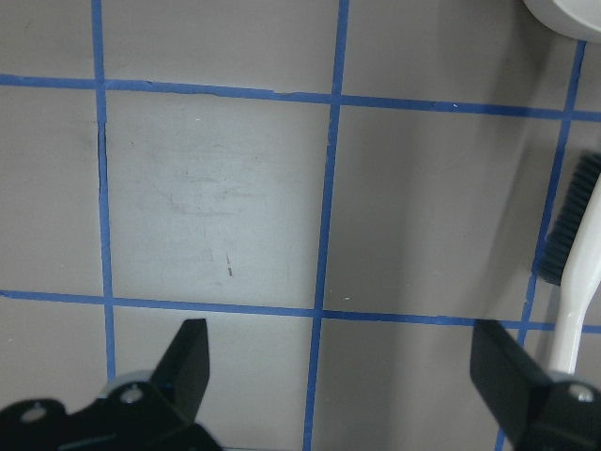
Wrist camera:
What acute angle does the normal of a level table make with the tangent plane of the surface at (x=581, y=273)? 84°.
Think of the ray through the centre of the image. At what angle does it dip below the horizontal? 76°.
